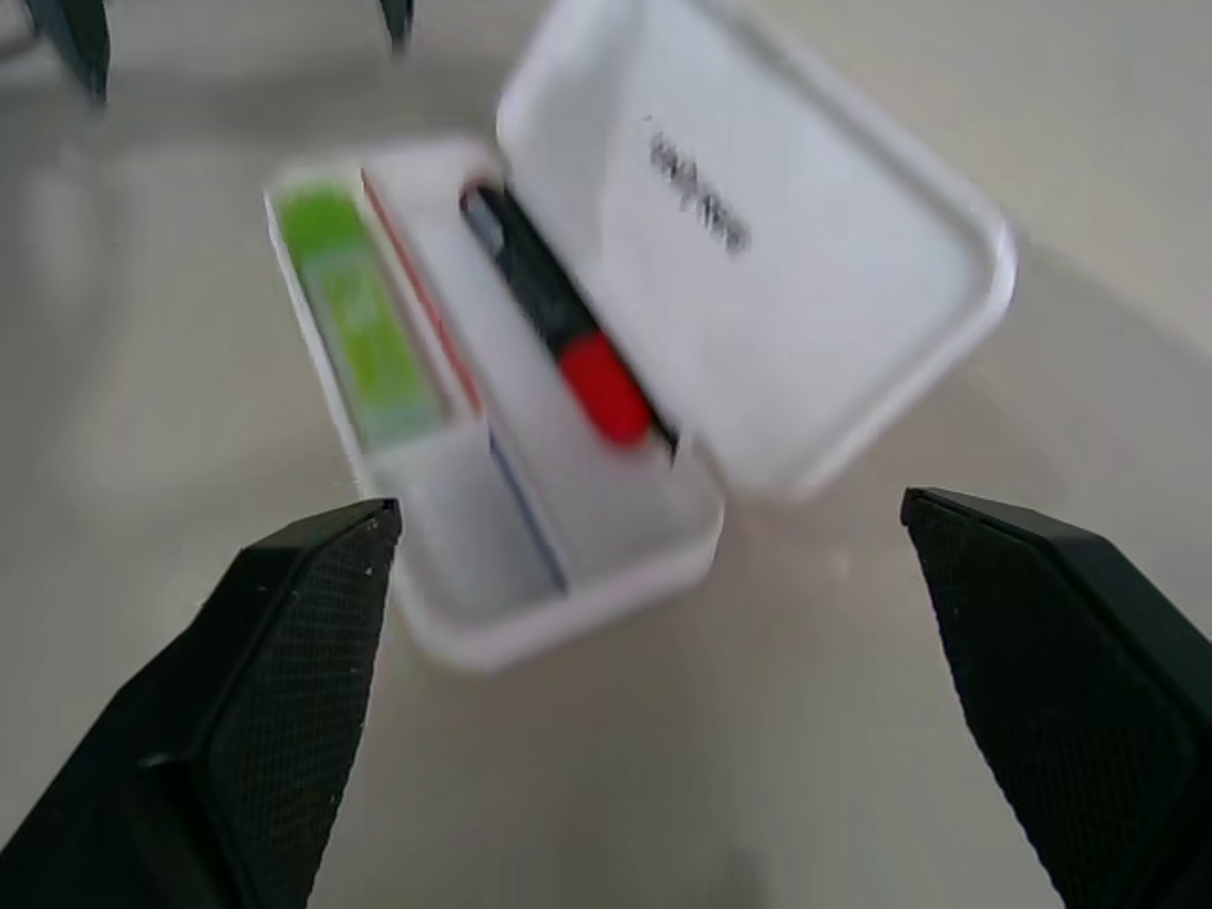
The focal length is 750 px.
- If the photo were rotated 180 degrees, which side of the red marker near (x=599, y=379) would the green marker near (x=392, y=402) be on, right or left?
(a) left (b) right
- b
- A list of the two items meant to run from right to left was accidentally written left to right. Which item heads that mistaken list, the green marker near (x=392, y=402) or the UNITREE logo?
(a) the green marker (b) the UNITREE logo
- a
